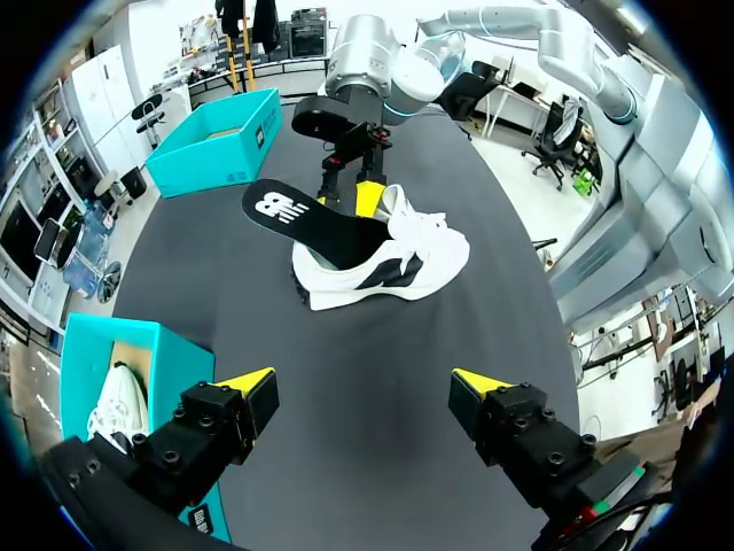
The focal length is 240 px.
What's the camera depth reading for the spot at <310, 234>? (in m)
Approx. 0.266 m.
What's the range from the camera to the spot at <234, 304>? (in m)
Approx. 0.355 m.
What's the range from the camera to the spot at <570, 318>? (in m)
Approx. 0.631 m.
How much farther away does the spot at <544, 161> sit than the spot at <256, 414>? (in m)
Approx. 2.021 m.
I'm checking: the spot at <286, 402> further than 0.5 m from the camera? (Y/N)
N.
